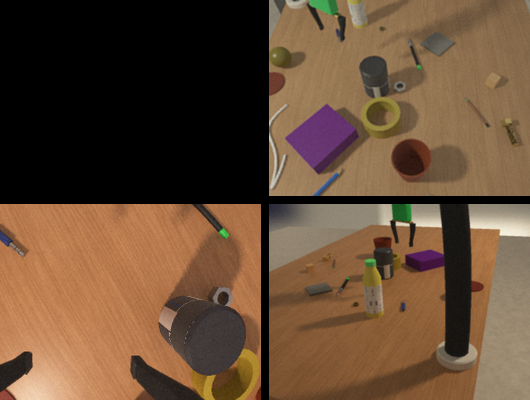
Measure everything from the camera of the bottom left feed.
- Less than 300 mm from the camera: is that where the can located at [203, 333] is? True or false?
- true
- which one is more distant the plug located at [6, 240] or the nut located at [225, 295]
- the nut
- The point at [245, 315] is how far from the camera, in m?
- ~0.325 m
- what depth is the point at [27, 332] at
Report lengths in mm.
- ~283 mm
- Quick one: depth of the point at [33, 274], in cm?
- ~27.4 cm
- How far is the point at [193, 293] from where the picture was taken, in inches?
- ~12.1 in
